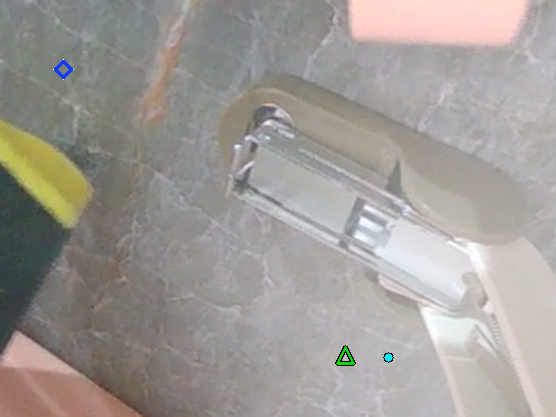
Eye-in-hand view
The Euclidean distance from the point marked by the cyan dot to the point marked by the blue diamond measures 10.4 cm.
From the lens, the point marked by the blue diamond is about 18.6 cm away.
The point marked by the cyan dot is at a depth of 19.2 cm.
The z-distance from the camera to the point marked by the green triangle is 19.7 cm.
